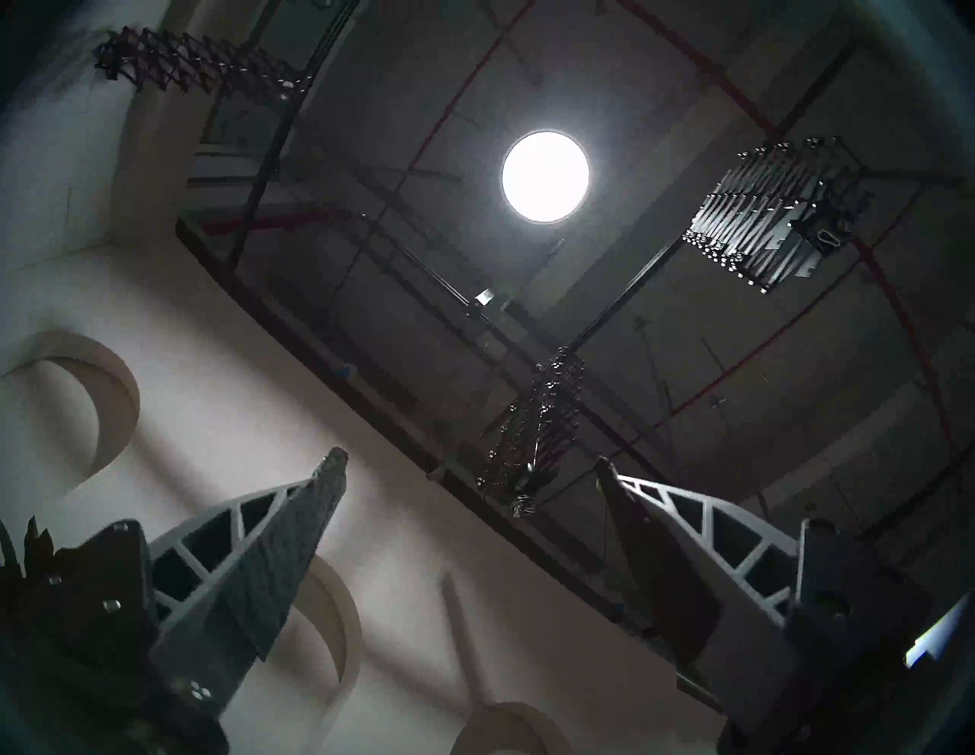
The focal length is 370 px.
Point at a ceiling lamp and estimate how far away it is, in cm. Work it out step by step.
Pixel: (544, 177)
Edges: (545, 130), (545, 224)
Span in the image = 224 − 130 = 94 px
True span ≈ 43.9 cm
Depth = focal length × true span / span in the image = 370 × 43.9 / 94 = 172.8 cm
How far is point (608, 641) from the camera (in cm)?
215.5
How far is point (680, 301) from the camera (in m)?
3.42
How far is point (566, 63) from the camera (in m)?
2.43
